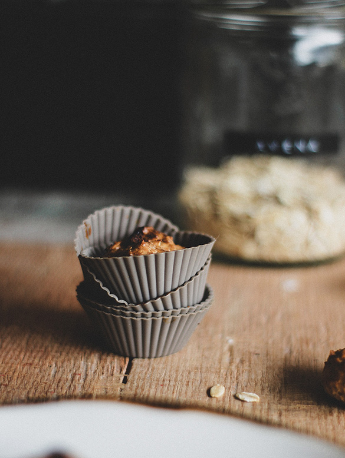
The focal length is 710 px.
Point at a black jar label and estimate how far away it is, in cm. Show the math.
Position in the image: (281, 143)
Opposite edges: (224, 142), (339, 145)
Apparent size = sqrt((339 - 224)**2 + (145 - 142)**2) = 115 px
True size ~ 8.7 cm
Depth = focal length * true size / apparent size = 710 * 8.7 / 115 = 53.7 cm
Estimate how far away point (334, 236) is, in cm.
51.1
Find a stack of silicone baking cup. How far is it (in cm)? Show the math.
Position in the image: (142, 283)
Opposite edges: (97, 211), (182, 347)
Apparent size = sqrt((182 - 97)**2 + (347 - 211)**2) = 160 px
True size ~ 8.0 cm
Depth = focal length * true size / apparent size = 710 * 8.0 / 160 = 35.5 cm
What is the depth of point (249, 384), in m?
0.35
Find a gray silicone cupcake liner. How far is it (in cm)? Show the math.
Position in the image: (138, 268)
Opposite edges: (75, 244), (200, 268)
Apparent size = sqrt((200 - 75)**2 + (268 - 244)**2) = 127 px
True size ~ 6.2 cm
Depth = focal length * true size / apparent size = 710 * 6.2 / 127 = 34.7 cm
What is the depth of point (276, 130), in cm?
55.8
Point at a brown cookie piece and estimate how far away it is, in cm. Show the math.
Position in the image: (143, 244)
Opposite edges: (106, 249), (183, 246)
Apparent size = sqrt((183 - 106)**2 + (249 - 246)**2) = 77 px
True size ~ 3.9 cm
Depth = focal length * true size / apparent size = 710 * 3.9 / 77 = 36.0 cm
